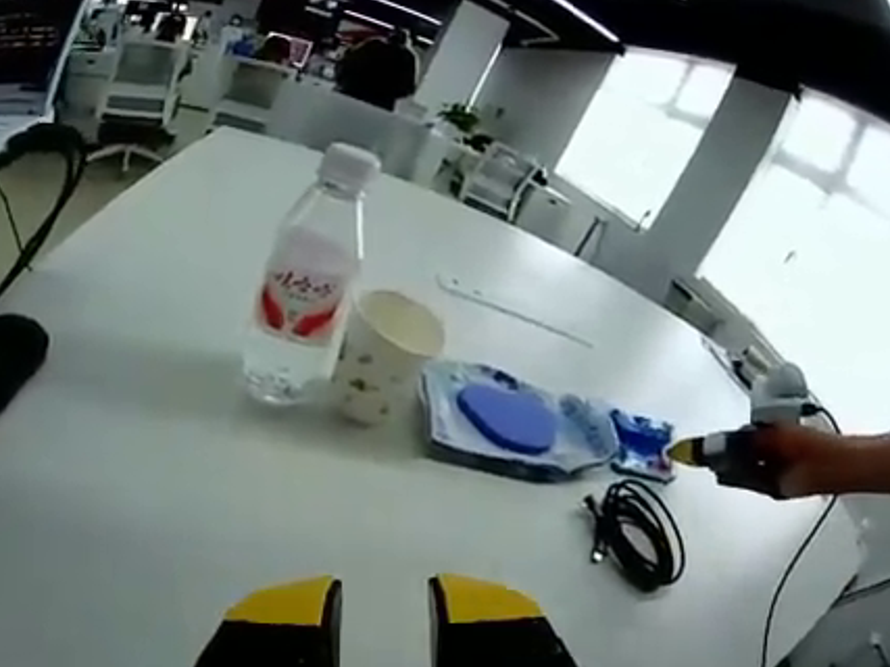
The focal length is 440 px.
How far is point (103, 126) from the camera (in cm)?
214.9
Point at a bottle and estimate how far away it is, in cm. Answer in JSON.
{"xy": [315, 259], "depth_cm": 23.0}
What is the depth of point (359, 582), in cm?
22.3
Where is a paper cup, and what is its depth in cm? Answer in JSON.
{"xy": [376, 367], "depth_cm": 28.0}
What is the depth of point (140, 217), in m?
0.417
